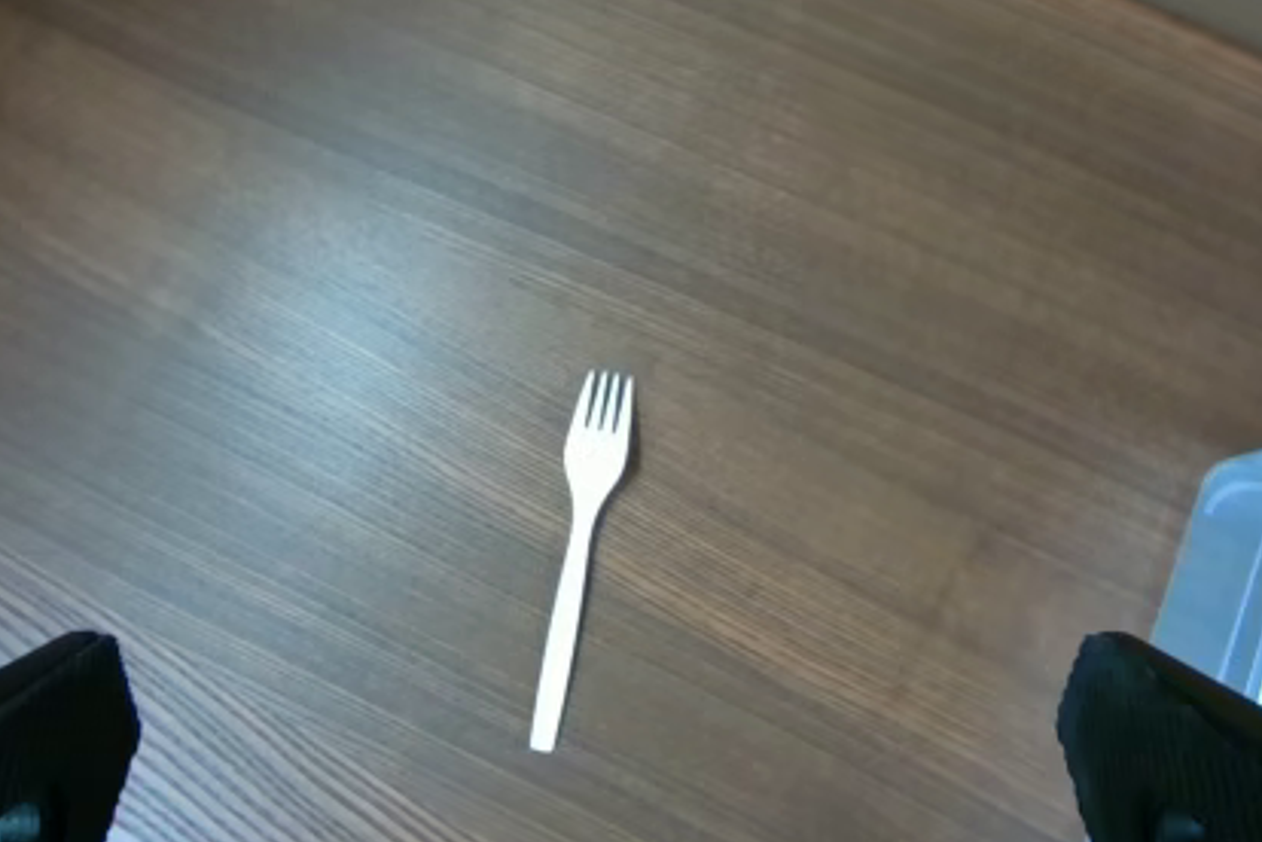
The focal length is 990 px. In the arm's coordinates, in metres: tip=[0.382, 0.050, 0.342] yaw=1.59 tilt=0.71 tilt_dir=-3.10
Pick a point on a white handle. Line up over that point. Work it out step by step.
White handle: pixel (562, 633)
Spot straight below the gripper: (616, 604)
Offset right in the image ≈ -0.023 m
Offset up in the image ≈ -0.012 m
Image right, in the arm's axes = (cos(yaw), sin(yaw)) = (cos(1.59), sin(1.59)) = (-0.019, 1.000)
Image up, in the arm's axes = (-sin(yaw), cos(yaw)) = (-1.000, -0.019)
Move = offset right × image right + offset up × image up = -0.023 × (-0.019, 1.000) + (-0.012) × (-1.000, -0.019) = (0.012, -0.023) m
Target = tip + move = (0.382, 0.050) + (0.012, -0.023) = (0.394, 0.027) m
Length of the move = √(0.012² + (-0.023)²) = 0.026 m
Lined up before moving (within 0.02 m)? 0.026 ≥ 0.02, so no
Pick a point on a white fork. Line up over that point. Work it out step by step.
White fork: pixel (602, 416)
Spot straight below the gripper: (616, 604)
Offset right in the image ≈ -0.007 m
Offset up in the image ≈ 0.084 m
Image right, in the arm's axes = (cos(yaw), sin(yaw)) = (cos(1.59), sin(1.59)) = (-0.019, 1.000)
Image up, in the arm's axes = (-sin(yaw), cos(yaw)) = (-1.000, -0.019)
Move = offset right × image right + offset up × image up = -0.007 × (-0.019, 1.000) + 0.084 × (-1.000, -0.019) = (-0.084, -0.009) m
Target = tip + move = (0.382, 0.050) + (-0.084, -0.009) = (0.298, 0.041) m
Length of the move = √((-0.084)² + (-0.009)²) = 0.084 m
Lined up before moving (within 0.02 m)? 0.084 ≥ 0.02, so no
